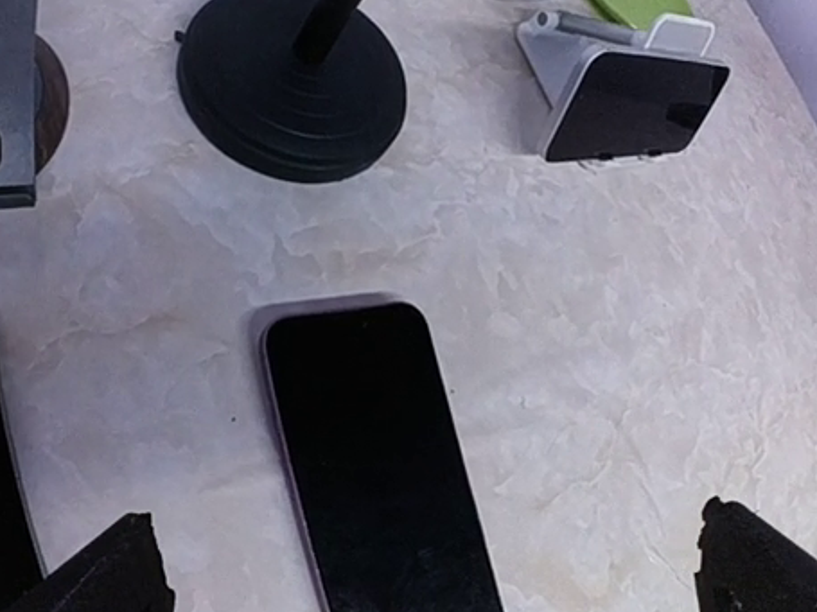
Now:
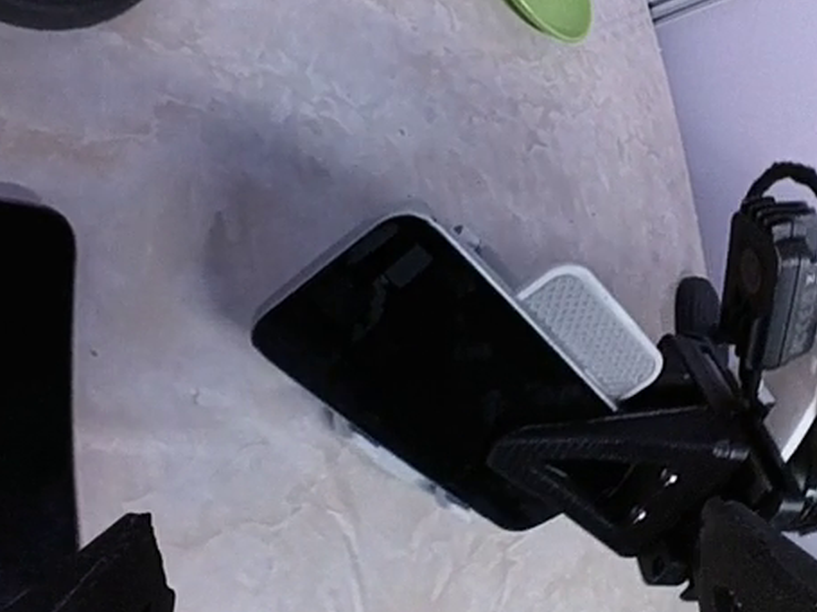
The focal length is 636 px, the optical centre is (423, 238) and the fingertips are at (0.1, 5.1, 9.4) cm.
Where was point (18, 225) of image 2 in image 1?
[388, 319]
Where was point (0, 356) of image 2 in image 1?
[403, 409]
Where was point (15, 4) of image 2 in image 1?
[319, 169]
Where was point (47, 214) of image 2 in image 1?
[403, 306]
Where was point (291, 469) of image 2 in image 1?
[594, 437]
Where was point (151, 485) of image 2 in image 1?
[509, 471]
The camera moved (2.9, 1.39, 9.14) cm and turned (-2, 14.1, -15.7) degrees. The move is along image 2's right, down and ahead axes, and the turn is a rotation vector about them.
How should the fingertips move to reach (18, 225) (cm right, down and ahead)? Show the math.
In image 1: (388, 319)
Lens distortion: too large to triangulate
Depth ≈ 15.1 cm
Right of the camera ≈ -11.2 cm
Down from the camera ≈ -0.4 cm
From the fingertips = (right, down, depth) - fingertips = (-11.2, -0.4, 15.1) - (0.1, 5.1, 9.4) = (-11.3, -5.5, 5.7) cm
Between the fingers? no
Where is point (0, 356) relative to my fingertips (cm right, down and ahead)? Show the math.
In image 1: (403, 409)
Lens distortion: too large to triangulate
Depth ≈ 14.1 cm
Right of the camera ≈ -11.2 cm
Down from the camera ≈ 3.1 cm
From the fingertips = (right, down, depth) - fingertips = (-11.2, 3.1, 14.1) - (0.1, 5.1, 9.4) = (-11.3, -2.0, 4.7) cm
Between the fingers? no
